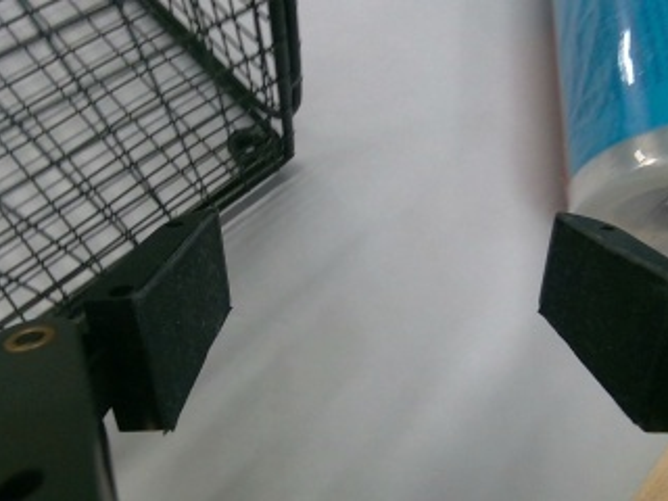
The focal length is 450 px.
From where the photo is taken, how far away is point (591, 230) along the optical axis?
0.288 ft

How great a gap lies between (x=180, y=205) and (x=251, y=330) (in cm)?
5.0

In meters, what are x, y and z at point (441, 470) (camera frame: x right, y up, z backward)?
(0.032, -0.065, -0.131)

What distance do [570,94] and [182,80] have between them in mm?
141

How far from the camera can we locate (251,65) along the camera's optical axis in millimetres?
182

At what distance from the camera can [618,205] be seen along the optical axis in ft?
0.43

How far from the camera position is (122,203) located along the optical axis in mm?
157

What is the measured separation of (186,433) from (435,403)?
75 millimetres

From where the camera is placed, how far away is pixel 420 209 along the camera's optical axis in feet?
0.53

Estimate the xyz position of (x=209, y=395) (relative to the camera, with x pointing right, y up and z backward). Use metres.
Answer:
(-0.037, -0.044, -0.138)

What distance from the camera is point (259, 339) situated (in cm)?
14.4

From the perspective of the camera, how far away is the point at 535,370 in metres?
0.14

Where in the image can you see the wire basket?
(69,134)

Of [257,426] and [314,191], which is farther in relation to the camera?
[314,191]

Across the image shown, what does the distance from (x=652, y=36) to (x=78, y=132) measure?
0.19 meters

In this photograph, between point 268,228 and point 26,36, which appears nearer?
point 268,228

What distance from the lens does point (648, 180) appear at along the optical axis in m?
0.12
